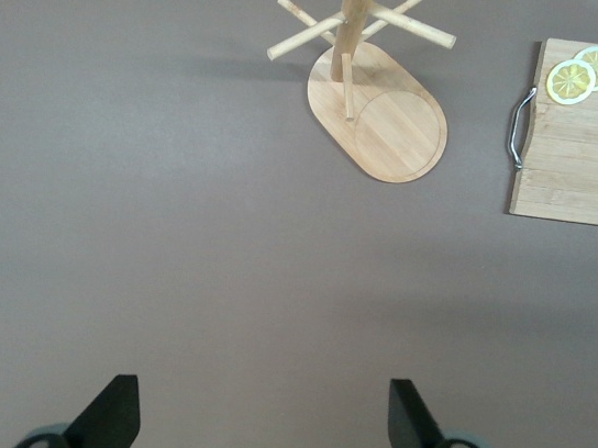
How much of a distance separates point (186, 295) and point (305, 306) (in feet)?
0.593

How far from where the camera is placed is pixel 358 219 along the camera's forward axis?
0.625m

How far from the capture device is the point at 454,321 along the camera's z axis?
2.086ft

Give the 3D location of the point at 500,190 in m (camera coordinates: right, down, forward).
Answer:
(0.290, -0.048, 0.618)

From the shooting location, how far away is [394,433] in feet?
0.459

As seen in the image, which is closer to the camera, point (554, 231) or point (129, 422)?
point (129, 422)

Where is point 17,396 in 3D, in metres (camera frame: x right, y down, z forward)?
(-0.453, 0.278, 0.660)

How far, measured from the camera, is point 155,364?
65.1 centimetres

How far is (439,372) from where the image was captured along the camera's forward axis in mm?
643

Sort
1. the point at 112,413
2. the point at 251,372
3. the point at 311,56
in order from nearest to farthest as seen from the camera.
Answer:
the point at 112,413, the point at 311,56, the point at 251,372

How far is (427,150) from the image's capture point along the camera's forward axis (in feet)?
1.991

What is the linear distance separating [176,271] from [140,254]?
2.39 inches

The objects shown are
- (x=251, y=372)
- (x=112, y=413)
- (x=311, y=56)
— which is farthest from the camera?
(x=251, y=372)

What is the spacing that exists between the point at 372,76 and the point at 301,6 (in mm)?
138

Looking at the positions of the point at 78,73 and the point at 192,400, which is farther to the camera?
the point at 192,400

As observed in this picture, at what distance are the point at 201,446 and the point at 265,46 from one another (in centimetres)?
61.8

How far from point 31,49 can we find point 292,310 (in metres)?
0.536

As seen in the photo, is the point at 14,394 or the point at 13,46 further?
the point at 14,394

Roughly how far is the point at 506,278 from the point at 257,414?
0.431 metres

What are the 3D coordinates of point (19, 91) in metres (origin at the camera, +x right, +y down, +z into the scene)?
(-0.409, -0.193, 0.617)

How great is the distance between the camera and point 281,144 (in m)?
0.618

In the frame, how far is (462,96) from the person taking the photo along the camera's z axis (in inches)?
23.91

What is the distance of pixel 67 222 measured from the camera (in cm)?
63.3
